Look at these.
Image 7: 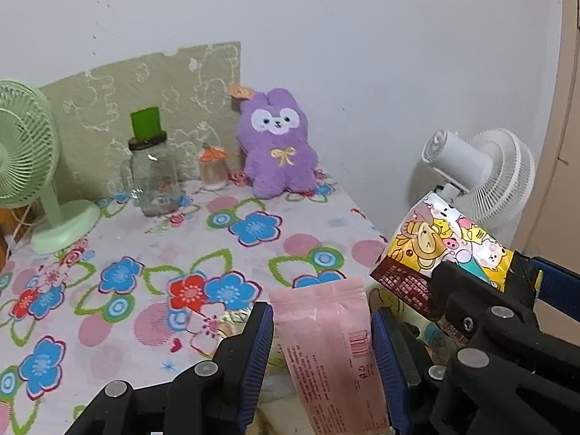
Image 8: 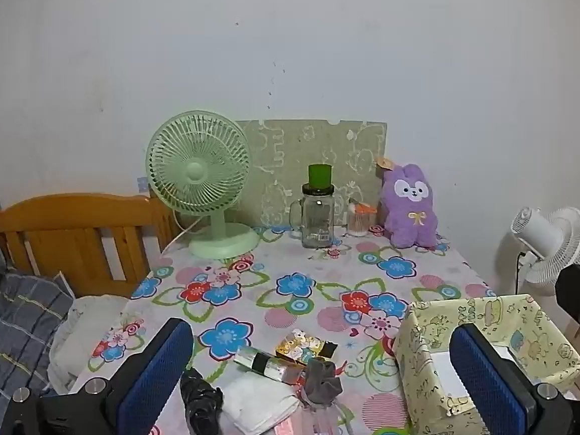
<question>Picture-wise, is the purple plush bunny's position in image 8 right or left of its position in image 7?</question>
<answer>right</answer>
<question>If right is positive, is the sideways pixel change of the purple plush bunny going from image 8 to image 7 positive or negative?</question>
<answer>negative</answer>
